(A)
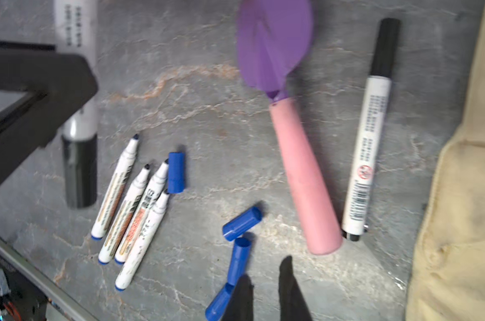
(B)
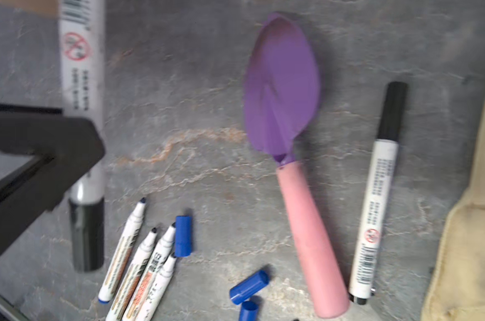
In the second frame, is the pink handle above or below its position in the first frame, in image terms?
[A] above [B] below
B
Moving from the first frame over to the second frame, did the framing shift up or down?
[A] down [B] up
B
